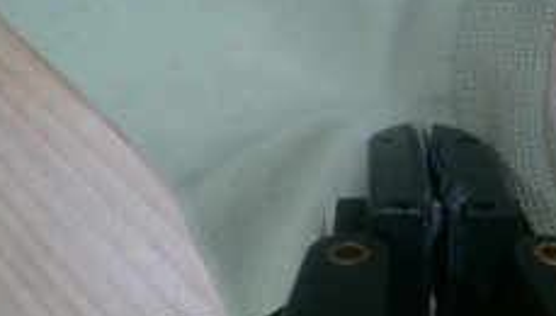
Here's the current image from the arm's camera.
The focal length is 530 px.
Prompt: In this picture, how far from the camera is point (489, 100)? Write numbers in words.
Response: Nine centimetres.

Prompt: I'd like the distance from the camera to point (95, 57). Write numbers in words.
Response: Fourteen centimetres.

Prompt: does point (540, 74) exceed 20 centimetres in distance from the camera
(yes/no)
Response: No.

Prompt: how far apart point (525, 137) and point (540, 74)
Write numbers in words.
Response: One centimetre.

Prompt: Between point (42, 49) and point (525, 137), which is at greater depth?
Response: Point (42, 49).

